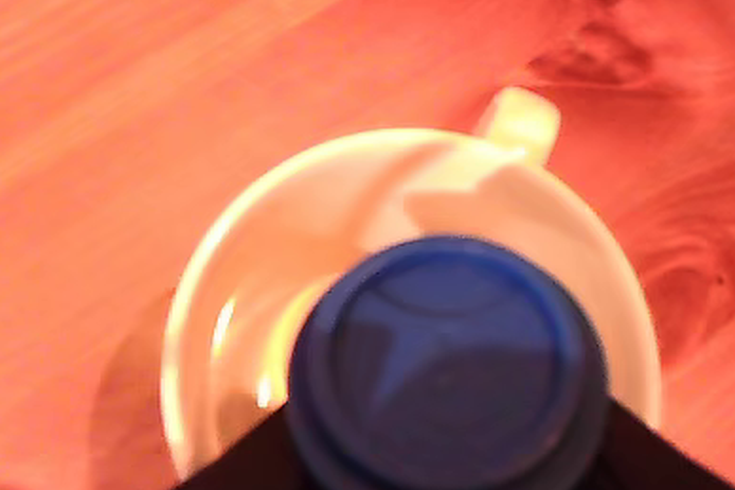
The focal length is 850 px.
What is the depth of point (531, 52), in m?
0.254
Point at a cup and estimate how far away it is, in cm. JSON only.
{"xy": [235, 294], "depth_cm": 14.9}
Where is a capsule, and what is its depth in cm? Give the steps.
Position in the image: (446, 377)
Opposite edges: (286, 379), (609, 397)
Apparent span = sqrt((609 - 286)^2 + (397 - 379)^2) = 324 px
Real span ≈ 3.4 cm
Distance from the camera = focal length * real span / apparent span = 850 * 3.4 / 324 = 8.9 cm
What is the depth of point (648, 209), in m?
0.244
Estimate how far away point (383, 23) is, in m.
0.249
